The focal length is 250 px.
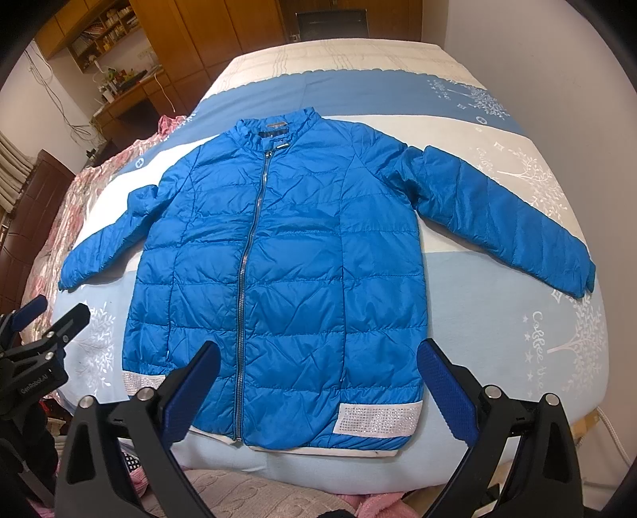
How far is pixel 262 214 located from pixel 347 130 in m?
0.23

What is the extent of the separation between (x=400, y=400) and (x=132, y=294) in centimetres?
46.9

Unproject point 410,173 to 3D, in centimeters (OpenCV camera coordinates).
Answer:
(13.3, -14.0, 31.5)

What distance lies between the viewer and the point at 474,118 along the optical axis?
0.43 meters

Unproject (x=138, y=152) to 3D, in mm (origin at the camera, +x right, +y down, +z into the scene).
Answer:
(-1181, -772, 1137)

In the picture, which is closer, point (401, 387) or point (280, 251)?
point (401, 387)

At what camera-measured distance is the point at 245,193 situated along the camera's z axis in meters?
0.38

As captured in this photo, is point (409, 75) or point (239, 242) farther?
point (409, 75)

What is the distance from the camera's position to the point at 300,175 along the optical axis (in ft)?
1.25

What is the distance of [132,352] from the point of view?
281mm

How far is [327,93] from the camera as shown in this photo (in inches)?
19.85

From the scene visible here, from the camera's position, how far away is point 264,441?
0.24 metres

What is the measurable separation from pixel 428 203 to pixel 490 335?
0.20 m

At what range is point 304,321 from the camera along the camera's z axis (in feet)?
0.92

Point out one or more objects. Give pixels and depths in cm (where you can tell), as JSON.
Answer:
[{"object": "blue quilted puffer jacket", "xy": [286, 271], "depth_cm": 30.1}, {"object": "white wall", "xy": [557, 59]}]

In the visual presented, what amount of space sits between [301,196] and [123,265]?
0.40m

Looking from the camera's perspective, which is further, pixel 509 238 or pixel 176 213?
pixel 176 213

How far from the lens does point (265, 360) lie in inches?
10.68
